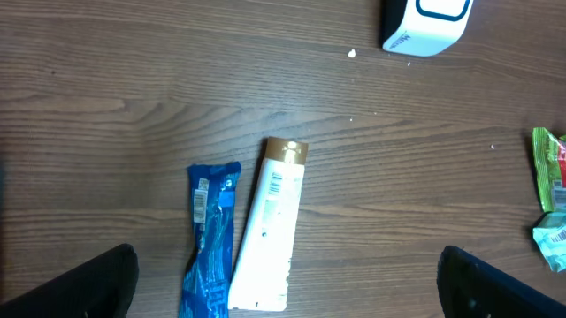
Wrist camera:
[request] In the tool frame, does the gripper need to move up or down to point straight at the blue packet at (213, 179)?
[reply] down
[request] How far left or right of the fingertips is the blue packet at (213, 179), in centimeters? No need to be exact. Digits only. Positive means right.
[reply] -8
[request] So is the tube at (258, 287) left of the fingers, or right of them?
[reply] left
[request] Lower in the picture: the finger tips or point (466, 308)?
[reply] point (466, 308)
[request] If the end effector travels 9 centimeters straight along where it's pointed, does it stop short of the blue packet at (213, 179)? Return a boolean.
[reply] true
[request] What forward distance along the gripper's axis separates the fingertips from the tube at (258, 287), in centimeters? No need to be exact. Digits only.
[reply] 17
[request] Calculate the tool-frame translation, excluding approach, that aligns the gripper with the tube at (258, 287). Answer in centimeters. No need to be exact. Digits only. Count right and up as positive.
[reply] (-3, -22)
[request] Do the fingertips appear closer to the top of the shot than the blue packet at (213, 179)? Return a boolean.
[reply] false
